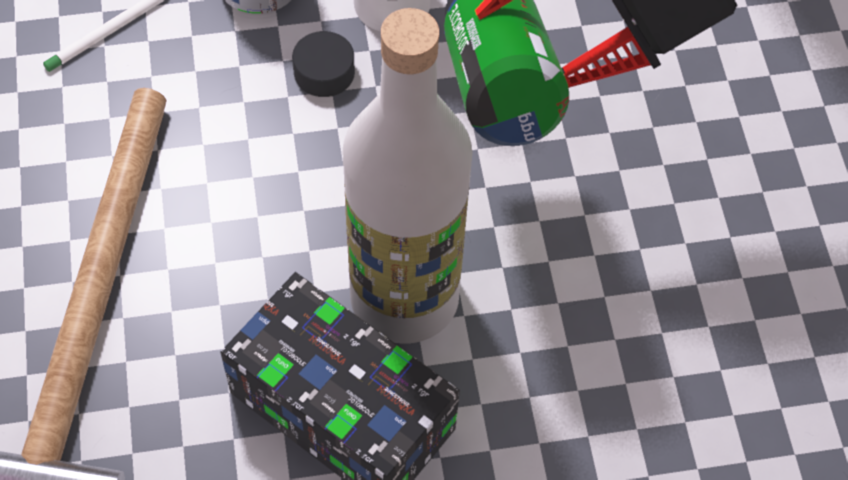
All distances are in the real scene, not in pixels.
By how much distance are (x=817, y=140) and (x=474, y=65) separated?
33.7cm

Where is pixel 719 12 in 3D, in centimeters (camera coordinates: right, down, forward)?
(18.2, -14.0, 90.0)

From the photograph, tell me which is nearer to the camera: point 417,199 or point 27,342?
point 417,199

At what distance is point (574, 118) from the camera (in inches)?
42.95

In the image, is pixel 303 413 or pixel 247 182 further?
pixel 247 182

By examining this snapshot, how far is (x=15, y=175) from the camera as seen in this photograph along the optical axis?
41.62 inches

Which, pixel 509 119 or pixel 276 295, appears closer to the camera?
pixel 509 119

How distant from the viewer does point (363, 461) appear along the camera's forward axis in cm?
88.9

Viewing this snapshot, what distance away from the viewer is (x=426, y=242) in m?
0.877

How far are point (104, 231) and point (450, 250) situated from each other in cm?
25.7

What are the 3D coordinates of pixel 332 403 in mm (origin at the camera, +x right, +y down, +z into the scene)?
(-57, 101, 904)

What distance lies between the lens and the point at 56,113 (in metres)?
1.083

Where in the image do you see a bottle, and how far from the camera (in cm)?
[406, 190], 82.9 cm

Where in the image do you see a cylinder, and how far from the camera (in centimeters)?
(323, 64), 108.3 centimeters

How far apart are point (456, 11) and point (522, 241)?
18.6cm

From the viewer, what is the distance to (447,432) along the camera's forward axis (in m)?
0.953

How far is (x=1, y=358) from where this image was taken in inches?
38.89

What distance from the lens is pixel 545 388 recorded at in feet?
3.233

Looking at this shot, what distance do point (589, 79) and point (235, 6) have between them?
1.056ft
